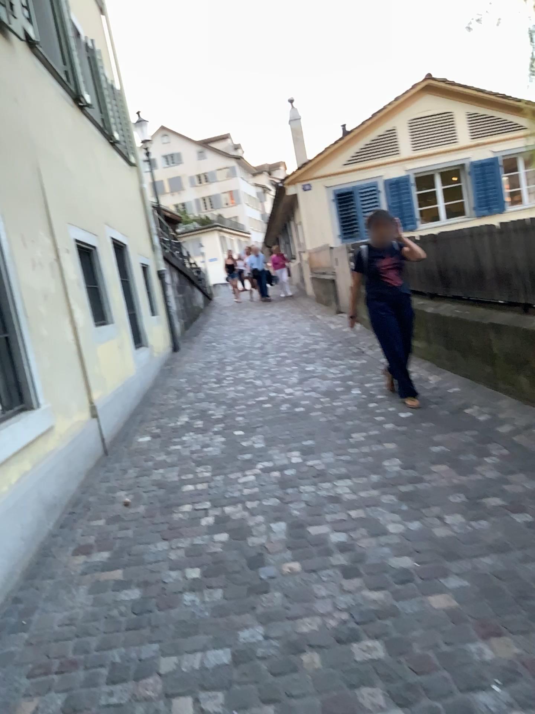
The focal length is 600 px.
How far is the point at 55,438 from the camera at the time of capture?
3.82 meters

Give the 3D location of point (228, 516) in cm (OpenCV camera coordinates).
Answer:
(-20, 89, 319)

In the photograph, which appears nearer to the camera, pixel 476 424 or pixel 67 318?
pixel 476 424

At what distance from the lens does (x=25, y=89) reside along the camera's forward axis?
4.48 m

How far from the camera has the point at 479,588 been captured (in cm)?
225

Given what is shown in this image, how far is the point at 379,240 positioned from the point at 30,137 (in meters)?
2.77

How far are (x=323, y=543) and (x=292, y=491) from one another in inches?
26.2

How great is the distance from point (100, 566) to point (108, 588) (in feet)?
0.75

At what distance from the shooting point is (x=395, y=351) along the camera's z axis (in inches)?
192

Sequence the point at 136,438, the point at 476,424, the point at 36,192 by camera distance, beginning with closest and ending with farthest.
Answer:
the point at 476,424 → the point at 36,192 → the point at 136,438

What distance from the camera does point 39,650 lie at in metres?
2.25

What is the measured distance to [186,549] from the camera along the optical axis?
2.88 metres

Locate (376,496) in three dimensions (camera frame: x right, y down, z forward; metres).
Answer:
(0.59, 0.78, 3.17)

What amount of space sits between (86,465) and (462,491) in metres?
2.56

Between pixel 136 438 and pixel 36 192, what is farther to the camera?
pixel 136 438

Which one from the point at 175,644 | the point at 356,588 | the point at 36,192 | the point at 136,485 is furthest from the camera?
the point at 36,192

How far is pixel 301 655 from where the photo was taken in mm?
2029

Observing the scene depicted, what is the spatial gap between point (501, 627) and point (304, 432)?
252cm

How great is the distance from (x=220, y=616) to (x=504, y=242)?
329 cm

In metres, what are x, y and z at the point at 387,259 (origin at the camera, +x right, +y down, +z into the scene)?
(0.98, -0.72, 4.80)

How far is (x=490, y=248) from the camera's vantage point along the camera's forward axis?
4445 mm

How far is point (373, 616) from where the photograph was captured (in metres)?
2.18

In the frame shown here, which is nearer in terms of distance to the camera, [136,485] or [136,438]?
[136,485]
